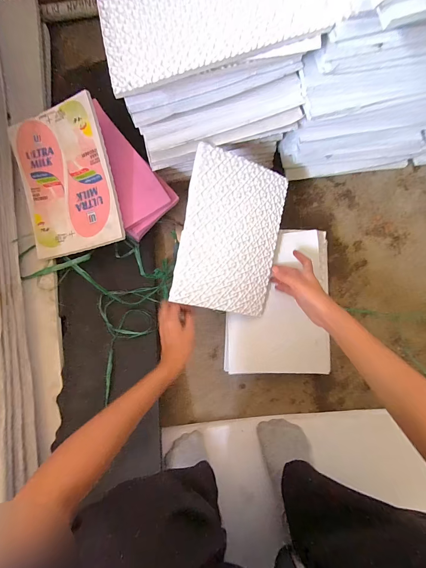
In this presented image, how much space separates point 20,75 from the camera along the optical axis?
61.3 cm

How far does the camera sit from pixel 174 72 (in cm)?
34.3

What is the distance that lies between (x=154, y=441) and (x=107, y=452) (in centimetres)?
19.5

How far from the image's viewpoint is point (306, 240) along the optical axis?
528 millimetres

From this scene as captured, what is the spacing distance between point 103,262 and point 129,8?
396 millimetres

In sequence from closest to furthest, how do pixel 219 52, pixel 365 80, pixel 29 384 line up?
1. pixel 219 52
2. pixel 365 80
3. pixel 29 384

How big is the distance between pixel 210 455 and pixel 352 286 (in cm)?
45.2

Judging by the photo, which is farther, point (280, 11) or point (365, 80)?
point (365, 80)

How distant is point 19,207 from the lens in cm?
56.9

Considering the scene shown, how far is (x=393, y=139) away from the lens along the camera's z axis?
553 mm

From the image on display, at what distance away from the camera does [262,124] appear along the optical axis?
46.5 cm

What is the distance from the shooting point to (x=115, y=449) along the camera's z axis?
32.6cm

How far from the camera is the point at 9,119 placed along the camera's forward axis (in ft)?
1.970

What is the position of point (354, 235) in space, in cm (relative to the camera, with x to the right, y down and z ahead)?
(31.9, -10.9, 60.4)

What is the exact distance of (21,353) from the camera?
50.9 cm

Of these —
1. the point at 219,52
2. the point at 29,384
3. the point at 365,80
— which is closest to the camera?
the point at 219,52

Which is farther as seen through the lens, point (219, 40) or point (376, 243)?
point (376, 243)

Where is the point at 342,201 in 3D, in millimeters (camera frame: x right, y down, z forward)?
(298, -191, 616)

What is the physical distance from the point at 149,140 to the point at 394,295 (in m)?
0.575

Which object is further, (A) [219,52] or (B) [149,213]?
(B) [149,213]

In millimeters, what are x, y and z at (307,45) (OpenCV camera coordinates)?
(126, -320, 358)

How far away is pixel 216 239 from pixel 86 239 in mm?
258

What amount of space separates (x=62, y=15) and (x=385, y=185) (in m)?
0.885
